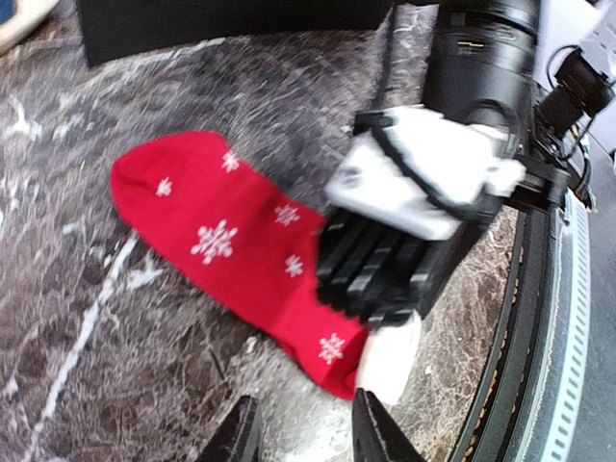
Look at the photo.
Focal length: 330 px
Need to know the nearer one: the spot at pixel 100,262 or the spot at pixel 526,168. Use a full sentence.

In this photo, of the spot at pixel 100,262 and the spot at pixel 526,168, the one closer to the camera is the spot at pixel 526,168.

How far off is the spot at pixel 459,18 from whoever took this picture? Tell me briefly.

The depth of the spot at pixel 459,18 is 10.8 cm.

Which one is closer up, the spot at pixel 21,147 or the spot at pixel 255,42? Use a full sentence.

Weighing the spot at pixel 21,147 against the spot at pixel 255,42 for camera distance, the nearer is the spot at pixel 21,147.

What's the length of the vector from the spot at pixel 526,168 to the spot at pixel 191,311? Use a full sentence.

In the real scene, the spot at pixel 526,168 and the spot at pixel 191,311 are separated by 16.5 cm, point to point.

Which one is more in the foreground, the spot at pixel 197,122 or the spot at pixel 191,311? Use a full sentence.

The nearer to the camera, of the spot at pixel 197,122 and the spot at pixel 191,311, is the spot at pixel 191,311.

